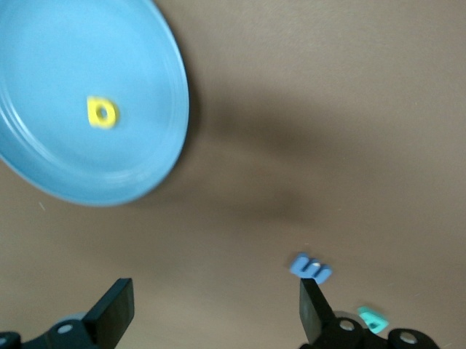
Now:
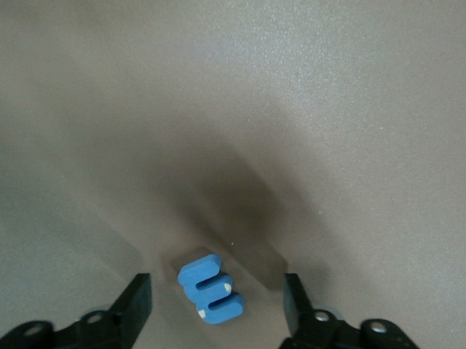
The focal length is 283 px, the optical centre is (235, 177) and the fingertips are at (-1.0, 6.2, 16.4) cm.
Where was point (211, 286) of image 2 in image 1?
[309, 268]
